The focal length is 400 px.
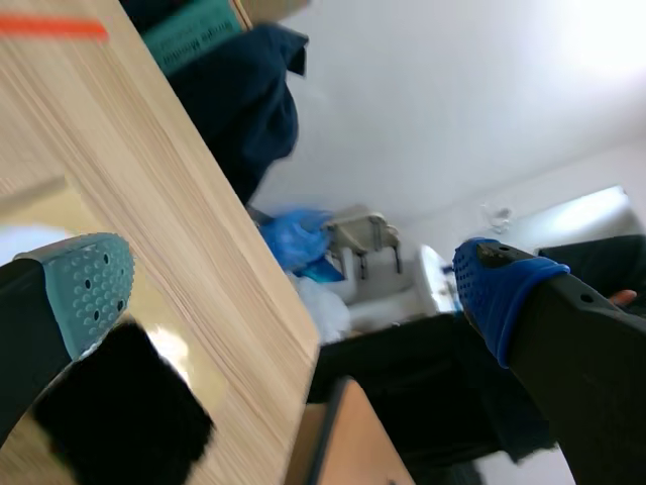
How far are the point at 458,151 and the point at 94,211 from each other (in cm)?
174.9

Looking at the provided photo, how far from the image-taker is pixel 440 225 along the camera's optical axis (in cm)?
247.2

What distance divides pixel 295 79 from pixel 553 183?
1.67 m

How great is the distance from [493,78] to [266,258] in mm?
1254

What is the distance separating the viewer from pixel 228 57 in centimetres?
56.3

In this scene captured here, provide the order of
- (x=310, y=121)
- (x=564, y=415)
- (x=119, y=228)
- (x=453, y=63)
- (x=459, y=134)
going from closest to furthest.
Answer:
1. (x=564, y=415)
2. (x=119, y=228)
3. (x=453, y=63)
4. (x=310, y=121)
5. (x=459, y=134)

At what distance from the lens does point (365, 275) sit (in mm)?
2580

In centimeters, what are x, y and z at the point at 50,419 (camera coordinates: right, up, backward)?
(-12.7, -8.2, -17.8)

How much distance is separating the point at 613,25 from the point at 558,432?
5.614 feet

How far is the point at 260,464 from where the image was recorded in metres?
0.44

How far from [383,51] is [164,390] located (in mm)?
1252

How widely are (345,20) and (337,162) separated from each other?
0.70 meters

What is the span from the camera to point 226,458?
39.7 centimetres

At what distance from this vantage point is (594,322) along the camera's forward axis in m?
0.07

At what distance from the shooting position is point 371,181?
6.430 feet

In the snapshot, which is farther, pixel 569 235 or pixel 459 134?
pixel 569 235

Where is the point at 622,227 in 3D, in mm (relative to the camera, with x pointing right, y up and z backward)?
(1600, 68, -2126)

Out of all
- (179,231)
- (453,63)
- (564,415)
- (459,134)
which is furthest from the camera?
(459,134)

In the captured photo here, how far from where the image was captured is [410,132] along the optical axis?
1656 millimetres

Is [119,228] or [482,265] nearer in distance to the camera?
[482,265]

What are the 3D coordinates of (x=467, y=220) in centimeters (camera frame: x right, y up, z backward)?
(84.6, 11.9, -240.4)

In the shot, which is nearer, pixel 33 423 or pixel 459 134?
pixel 33 423

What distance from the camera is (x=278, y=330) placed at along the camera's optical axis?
1.846ft
